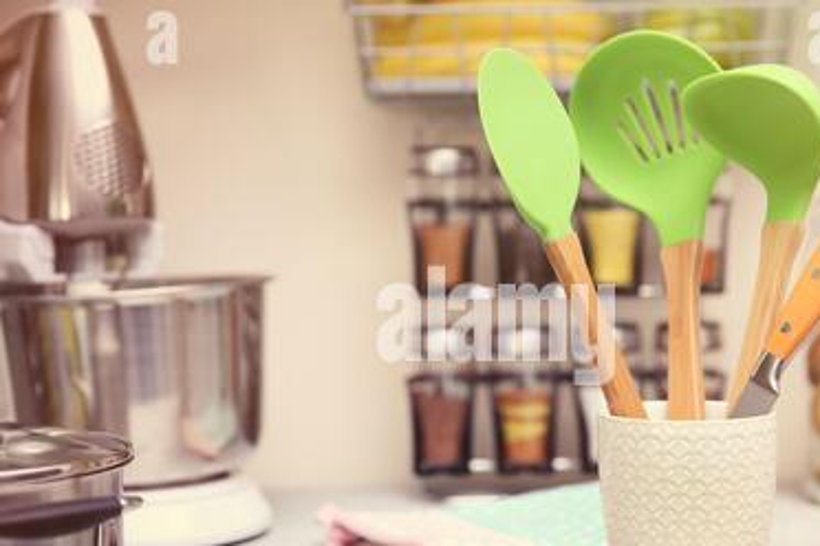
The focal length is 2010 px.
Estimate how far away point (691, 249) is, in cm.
116.6
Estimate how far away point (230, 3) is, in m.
1.575
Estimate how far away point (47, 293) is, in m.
1.331
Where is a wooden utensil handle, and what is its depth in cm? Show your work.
Location: (765, 296)
Endpoints: (732, 406), (788, 223)
Size in the image = sqrt((788 - 732)^2 + (406 - 223)^2) = 191 px
True size: about 10.8 cm
Depth = focal length * true size / size in the image = 2010 * 10.8 / 191 = 113.7 cm
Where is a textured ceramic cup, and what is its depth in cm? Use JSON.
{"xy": [688, 518], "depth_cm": 110.2}
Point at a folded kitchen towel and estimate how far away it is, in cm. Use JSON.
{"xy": [475, 538], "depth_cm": 127.9}
